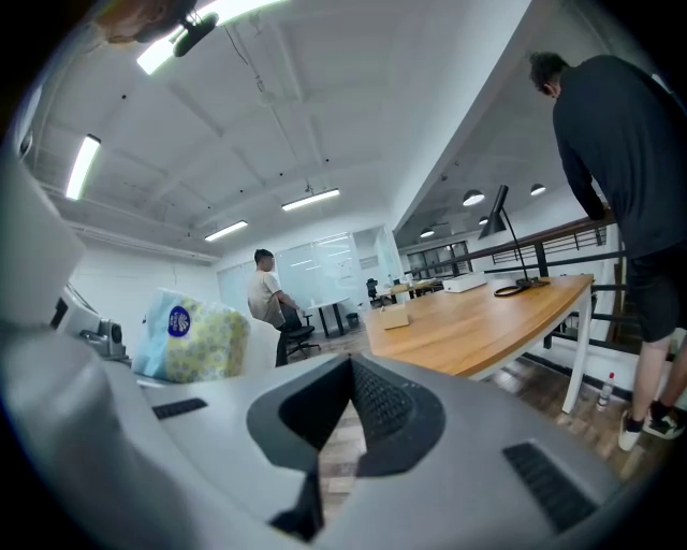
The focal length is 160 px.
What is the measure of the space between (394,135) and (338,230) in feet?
8.463

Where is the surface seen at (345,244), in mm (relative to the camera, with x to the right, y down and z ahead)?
(-87, -791, 4240)

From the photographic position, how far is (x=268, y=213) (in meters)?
4.282

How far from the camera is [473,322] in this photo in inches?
18.66

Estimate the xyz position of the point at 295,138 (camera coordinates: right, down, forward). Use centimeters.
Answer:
(-96.7, -250.1, 238.4)

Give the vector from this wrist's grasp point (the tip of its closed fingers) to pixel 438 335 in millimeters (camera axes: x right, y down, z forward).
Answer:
(309, 154, 379)

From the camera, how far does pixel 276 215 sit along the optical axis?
14.311 ft

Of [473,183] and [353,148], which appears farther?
[473,183]

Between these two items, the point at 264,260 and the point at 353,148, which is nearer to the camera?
the point at 264,260

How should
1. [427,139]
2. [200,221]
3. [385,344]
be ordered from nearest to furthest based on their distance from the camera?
[385,344] → [427,139] → [200,221]

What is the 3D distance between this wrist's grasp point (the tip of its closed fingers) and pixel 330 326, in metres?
4.130

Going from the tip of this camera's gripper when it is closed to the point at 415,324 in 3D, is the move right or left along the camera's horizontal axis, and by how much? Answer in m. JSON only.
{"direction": "right", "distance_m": 0.300}

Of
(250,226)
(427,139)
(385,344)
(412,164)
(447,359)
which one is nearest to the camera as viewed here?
(447,359)

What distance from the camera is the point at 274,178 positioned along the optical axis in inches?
129.00

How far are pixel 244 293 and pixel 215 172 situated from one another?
128.98 inches

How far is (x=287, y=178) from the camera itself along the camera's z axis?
128.96 inches

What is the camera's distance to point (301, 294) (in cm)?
420.5

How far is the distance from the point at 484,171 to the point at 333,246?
476.3 centimetres

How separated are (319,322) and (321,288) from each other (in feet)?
2.938

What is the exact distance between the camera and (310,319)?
4.079m

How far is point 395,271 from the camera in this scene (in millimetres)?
4223

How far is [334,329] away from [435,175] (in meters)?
3.785

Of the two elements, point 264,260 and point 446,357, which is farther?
point 264,260

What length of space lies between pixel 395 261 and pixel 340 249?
1463 millimetres

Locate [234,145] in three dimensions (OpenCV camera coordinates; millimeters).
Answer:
(-2023, -2289, 2073)

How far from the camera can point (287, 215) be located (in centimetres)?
436.7

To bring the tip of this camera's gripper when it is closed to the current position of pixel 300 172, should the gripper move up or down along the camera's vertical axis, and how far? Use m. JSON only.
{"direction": "up", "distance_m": 2.365}
